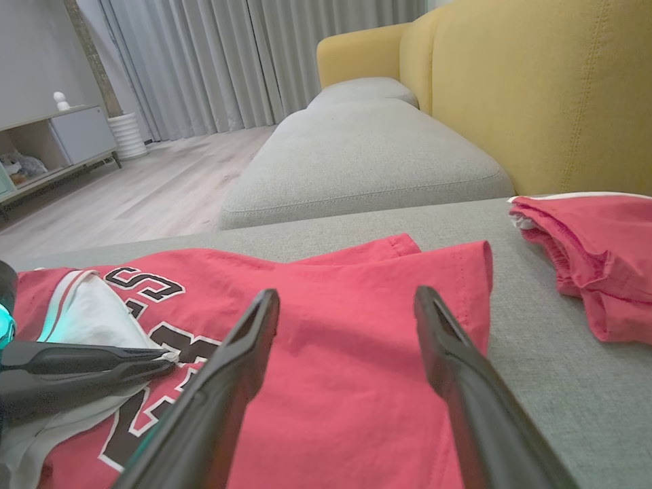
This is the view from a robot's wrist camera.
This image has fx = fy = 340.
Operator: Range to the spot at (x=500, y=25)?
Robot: Approximately 0.673 meters
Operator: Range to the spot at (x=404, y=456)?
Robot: Approximately 0.141 meters
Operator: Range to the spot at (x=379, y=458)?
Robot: Approximately 0.142 meters
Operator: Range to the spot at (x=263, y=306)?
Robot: Approximately 0.096 meters
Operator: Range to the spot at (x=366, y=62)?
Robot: Approximately 2.519 meters
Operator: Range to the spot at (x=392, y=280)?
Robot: Approximately 0.214 meters
